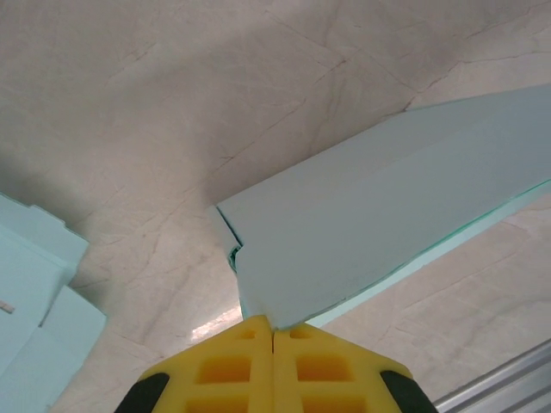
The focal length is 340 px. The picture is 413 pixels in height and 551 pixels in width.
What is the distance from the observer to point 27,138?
19.9 cm

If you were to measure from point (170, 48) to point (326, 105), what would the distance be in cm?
10.4

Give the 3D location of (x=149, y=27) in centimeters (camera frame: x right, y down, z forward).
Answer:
(-7.2, -10.7, 19.8)

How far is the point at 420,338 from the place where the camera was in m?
0.27

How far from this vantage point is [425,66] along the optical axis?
0.23 metres

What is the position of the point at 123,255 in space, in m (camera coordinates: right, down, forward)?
(-0.096, 0.031, 0.220)

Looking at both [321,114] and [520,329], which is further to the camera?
[520,329]

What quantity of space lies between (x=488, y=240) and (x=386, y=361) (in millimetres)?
243

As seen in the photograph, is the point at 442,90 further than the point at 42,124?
Yes

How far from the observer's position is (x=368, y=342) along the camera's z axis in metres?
0.26

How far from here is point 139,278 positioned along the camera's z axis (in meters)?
0.23

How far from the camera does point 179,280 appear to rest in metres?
0.23

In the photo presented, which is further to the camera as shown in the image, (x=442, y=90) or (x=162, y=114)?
(x=442, y=90)

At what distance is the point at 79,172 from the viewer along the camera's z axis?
207 millimetres

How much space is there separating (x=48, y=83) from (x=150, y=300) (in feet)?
0.48

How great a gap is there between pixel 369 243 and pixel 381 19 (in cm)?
17.4

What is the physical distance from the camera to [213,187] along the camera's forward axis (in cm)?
22.1
